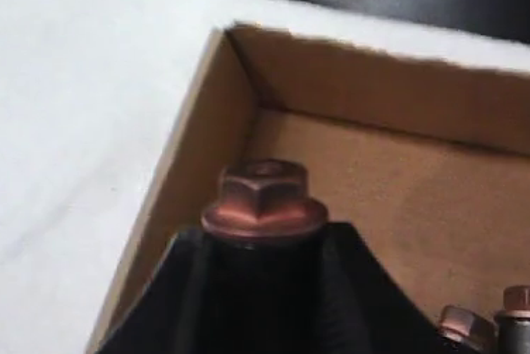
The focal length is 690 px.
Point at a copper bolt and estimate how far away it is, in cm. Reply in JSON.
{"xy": [460, 323], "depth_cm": 19.3}
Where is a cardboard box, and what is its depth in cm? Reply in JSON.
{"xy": [485, 181], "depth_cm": 22.4}
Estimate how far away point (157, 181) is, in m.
0.187
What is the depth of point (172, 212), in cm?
19.3
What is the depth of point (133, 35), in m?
0.275
